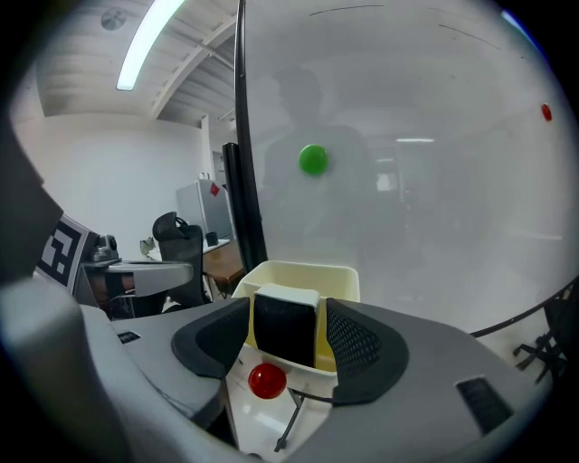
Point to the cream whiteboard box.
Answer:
(305, 274)

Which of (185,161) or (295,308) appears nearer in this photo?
(295,308)

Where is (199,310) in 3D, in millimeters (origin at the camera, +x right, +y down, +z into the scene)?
(-57, 51, 70)

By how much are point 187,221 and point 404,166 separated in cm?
258.5

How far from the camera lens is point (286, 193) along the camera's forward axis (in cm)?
16.4

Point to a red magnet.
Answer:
(269, 381)

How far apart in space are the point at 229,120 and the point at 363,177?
12.167 feet

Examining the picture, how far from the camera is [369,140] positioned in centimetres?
11.4

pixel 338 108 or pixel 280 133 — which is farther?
pixel 280 133

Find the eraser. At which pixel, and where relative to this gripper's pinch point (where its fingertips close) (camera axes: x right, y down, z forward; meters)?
[287, 326], offset (0.005, 0.019, -0.017)

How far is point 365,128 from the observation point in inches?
4.40

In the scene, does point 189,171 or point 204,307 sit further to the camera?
point 189,171

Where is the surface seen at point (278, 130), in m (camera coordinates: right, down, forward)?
(-0.014, -0.124, 0.148)

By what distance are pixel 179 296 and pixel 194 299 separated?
0.459ft

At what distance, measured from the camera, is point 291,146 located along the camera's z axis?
0.147 metres

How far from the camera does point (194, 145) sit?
84.02 inches

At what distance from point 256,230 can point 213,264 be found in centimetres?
89.5

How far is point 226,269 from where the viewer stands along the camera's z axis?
0.774 m

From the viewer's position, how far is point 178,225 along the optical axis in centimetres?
83.6

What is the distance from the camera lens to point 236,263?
849mm
